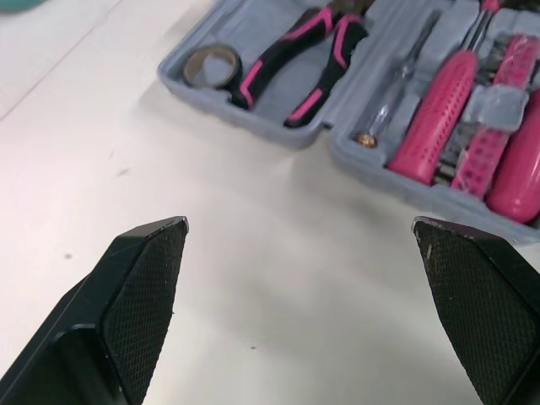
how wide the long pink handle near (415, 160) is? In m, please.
0.022 m
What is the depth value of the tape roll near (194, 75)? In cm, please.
Roughly 23.1 cm from the viewpoint.
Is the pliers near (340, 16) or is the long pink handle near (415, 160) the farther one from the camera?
Farther: the pliers
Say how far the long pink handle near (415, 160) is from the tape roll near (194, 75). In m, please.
Straight line: 0.157 m.
